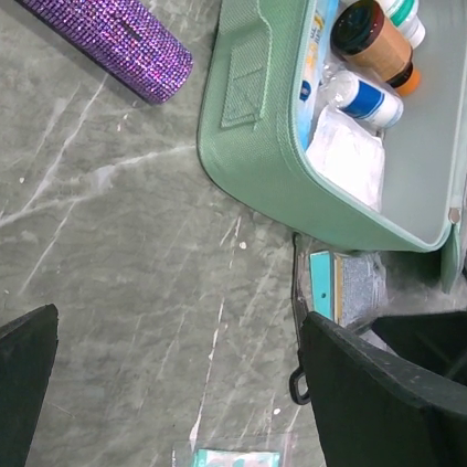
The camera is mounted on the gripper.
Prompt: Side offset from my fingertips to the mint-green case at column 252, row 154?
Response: Probably 0.038m right.

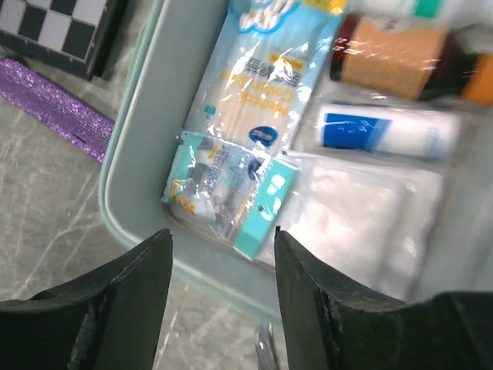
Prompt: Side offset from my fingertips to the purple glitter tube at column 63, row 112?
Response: Probably 0.157m left.

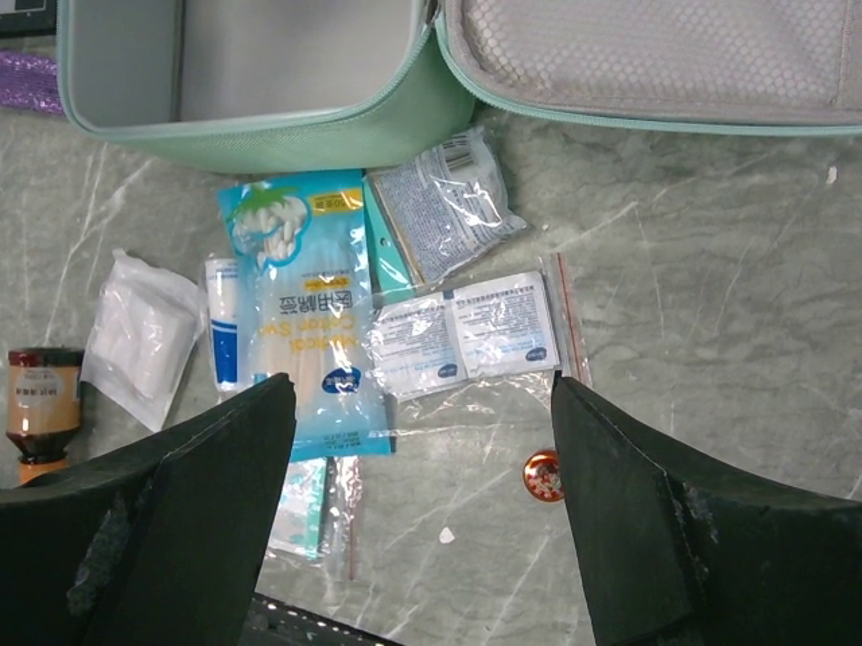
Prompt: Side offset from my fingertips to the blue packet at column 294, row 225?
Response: Probably 0.084m left.

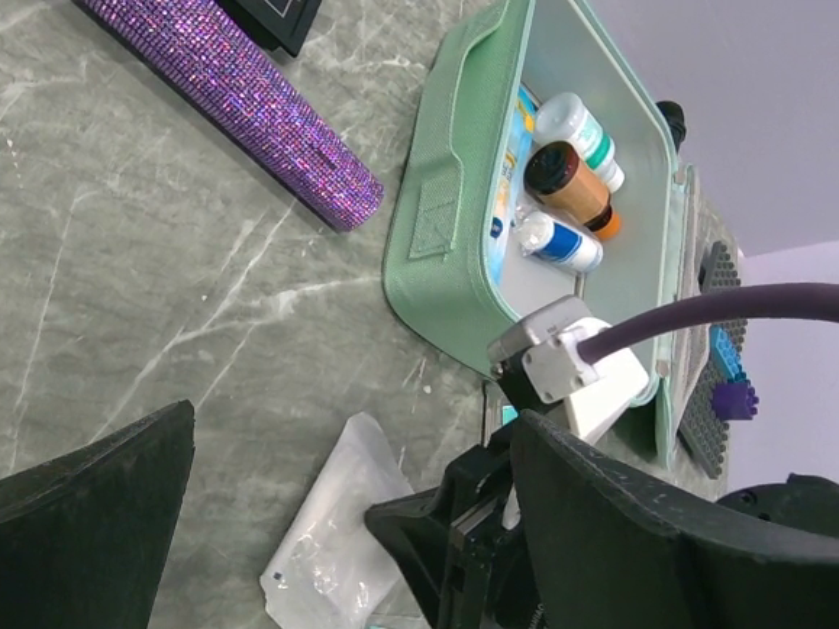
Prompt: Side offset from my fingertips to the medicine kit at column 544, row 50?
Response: Probably 0.131m right.

